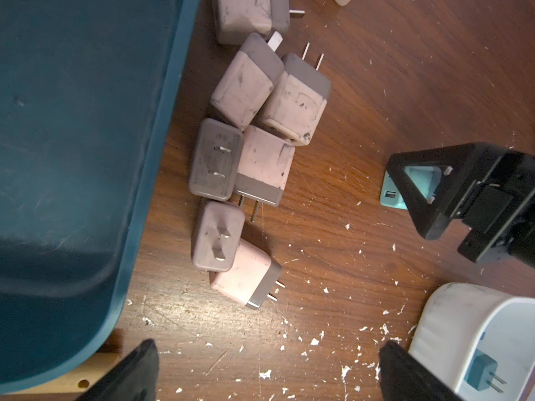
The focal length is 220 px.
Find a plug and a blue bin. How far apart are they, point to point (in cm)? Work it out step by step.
Plug: at (248, 81), depth: about 13.0 cm
Blue bin: at (63, 74), depth: about 13.4 cm
Offset across the image: about 11.1 cm
Depth offset = 13.4 - 13.0 = 0.4 cm
Total distance = sqrt(offset across the image^2 + depth offset^2) = sqrt(11.1^2 + 0.4^2) = 11.1 cm
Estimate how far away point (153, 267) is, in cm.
17.3
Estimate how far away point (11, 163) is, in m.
0.134
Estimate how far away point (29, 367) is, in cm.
10.7
